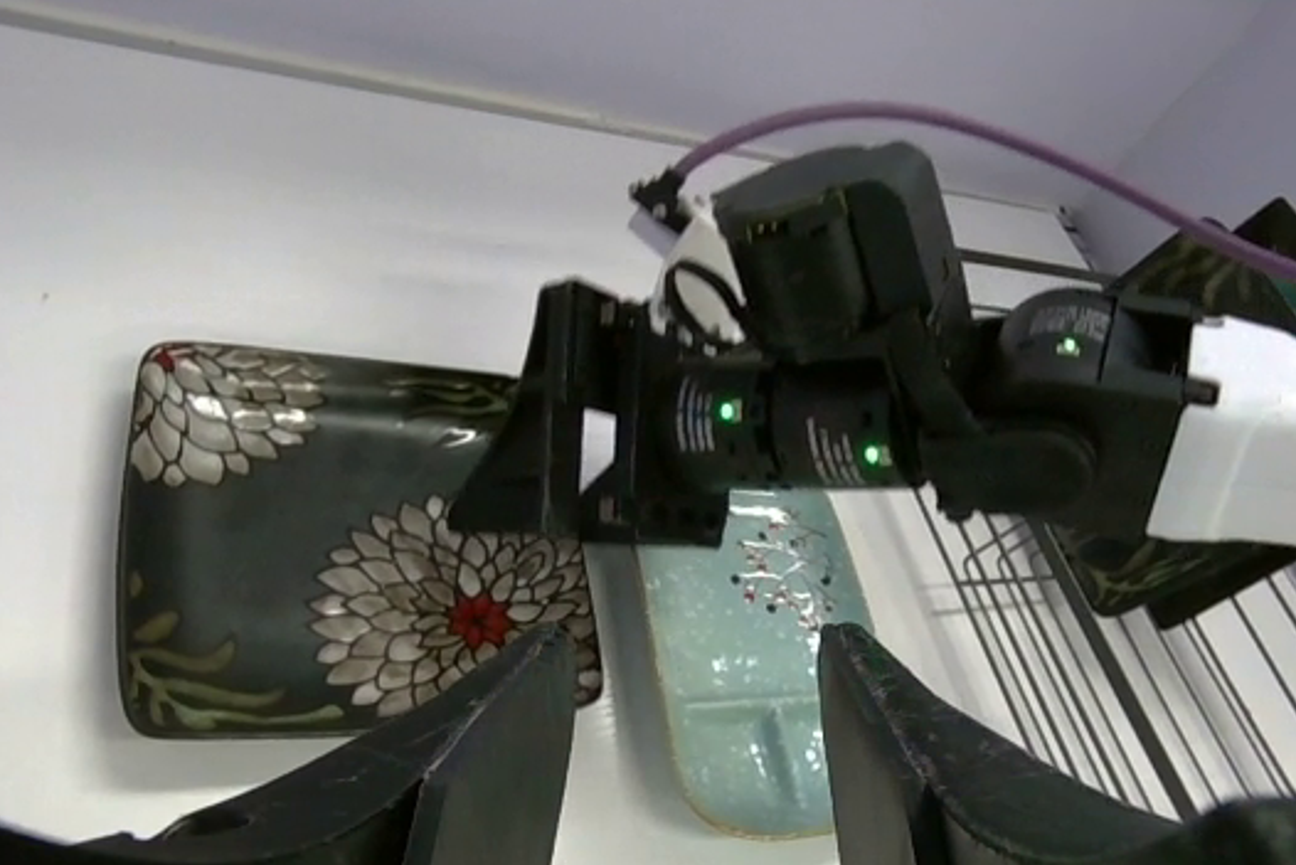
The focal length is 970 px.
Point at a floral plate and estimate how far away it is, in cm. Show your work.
Position in the image: (284, 548)
Edges: (119, 540), (550, 540)
Apparent size = 550 - 119 = 431 px
Actual size ≈ 18.0 cm
Distance from the camera = focal length × actual size / apparent size = 970 × 18.0 / 431 = 40.5 cm
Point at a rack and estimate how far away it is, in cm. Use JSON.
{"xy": [1218, 671], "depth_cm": 68.4}
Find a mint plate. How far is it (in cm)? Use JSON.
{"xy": [762, 696], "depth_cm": 48.3}
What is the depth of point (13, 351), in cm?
41.8
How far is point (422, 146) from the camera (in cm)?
61.1
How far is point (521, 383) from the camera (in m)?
0.387
